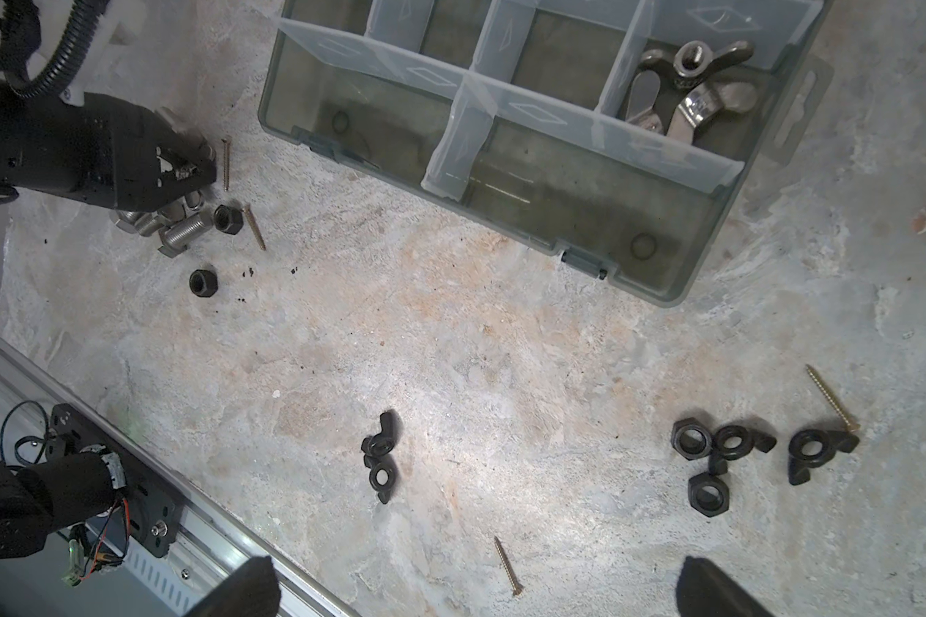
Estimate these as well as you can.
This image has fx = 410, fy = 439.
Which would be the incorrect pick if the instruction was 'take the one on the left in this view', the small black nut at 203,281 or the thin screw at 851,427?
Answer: The thin screw
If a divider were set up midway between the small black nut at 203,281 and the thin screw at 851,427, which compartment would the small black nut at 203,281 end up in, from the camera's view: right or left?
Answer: Left
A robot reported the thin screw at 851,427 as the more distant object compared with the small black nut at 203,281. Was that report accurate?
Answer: No
